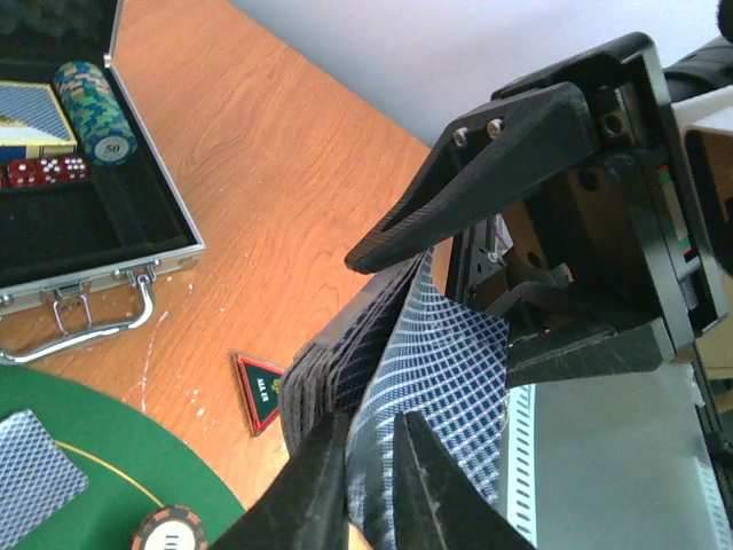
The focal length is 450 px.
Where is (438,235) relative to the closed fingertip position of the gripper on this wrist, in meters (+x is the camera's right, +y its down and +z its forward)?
(0.020, -0.047, 0.035)

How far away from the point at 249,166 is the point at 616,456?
0.573 meters

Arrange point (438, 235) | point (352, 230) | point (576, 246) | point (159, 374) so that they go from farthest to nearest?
point (352, 230), point (159, 374), point (576, 246), point (438, 235)

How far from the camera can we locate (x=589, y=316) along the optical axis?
0.152m

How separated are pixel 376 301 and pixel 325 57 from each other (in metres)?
0.679

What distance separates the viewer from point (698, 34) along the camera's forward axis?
558mm

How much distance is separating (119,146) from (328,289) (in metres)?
0.224

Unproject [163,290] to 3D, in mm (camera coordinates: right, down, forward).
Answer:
(-162, 11, 362)

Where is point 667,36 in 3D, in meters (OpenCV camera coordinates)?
(0.389, -0.307, 0.566)

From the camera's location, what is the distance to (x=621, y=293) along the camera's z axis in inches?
6.02

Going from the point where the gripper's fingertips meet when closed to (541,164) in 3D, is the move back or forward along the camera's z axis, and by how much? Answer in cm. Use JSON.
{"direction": "forward", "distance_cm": 2.8}

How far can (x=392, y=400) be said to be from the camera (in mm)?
102

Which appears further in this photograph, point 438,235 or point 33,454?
point 33,454

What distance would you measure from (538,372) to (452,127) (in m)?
0.093

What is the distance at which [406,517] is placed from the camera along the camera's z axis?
66 millimetres

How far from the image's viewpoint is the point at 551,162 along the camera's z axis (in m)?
0.123

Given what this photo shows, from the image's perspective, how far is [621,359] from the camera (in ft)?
0.468

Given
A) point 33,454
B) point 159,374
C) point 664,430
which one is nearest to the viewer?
point 33,454

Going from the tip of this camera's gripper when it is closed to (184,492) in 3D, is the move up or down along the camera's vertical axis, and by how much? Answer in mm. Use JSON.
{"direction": "down", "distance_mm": 110}

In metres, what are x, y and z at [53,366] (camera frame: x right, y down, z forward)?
(-0.206, 0.060, 0.296)

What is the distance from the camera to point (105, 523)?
0.269 metres

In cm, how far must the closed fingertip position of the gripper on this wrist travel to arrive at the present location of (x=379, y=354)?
2.0

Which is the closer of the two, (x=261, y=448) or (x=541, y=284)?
(x=541, y=284)

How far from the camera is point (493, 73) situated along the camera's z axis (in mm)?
651

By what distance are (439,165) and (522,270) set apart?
0.225 ft

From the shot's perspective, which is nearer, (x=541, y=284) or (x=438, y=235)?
(x=438, y=235)

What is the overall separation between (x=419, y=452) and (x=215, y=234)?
0.378 metres
